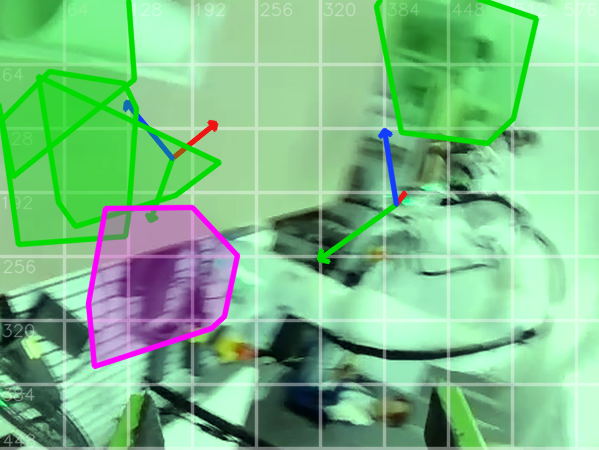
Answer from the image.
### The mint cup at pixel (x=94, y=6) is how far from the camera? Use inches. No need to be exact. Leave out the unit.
11

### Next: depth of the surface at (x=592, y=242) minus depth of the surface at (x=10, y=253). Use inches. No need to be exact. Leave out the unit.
146

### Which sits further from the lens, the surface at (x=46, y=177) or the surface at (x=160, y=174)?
surface at (x=160, y=174)

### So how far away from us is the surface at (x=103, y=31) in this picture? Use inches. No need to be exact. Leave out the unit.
12

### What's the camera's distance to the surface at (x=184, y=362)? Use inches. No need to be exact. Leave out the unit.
44

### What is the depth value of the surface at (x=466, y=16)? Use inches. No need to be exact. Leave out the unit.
160

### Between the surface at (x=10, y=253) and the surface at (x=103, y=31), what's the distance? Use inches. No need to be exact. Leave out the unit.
9

